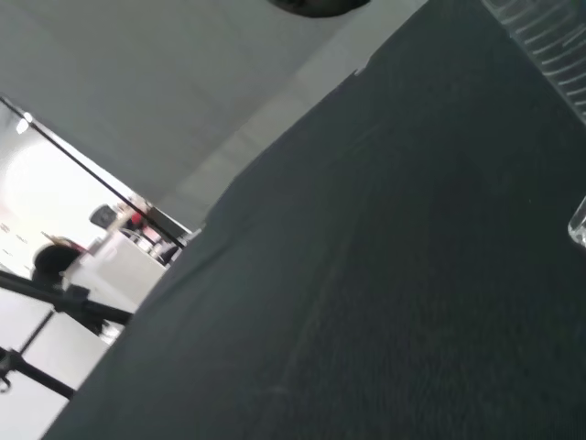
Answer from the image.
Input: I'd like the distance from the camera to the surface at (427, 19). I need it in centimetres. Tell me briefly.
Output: Roughly 63.1 cm from the viewpoint.
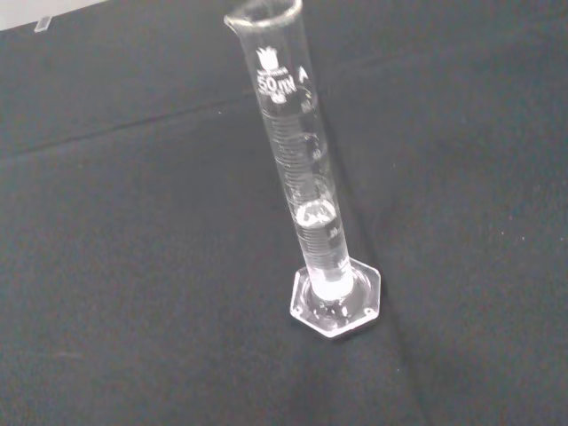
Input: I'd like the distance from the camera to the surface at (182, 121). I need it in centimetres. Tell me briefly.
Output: Roughly 53.2 cm from the viewpoint.
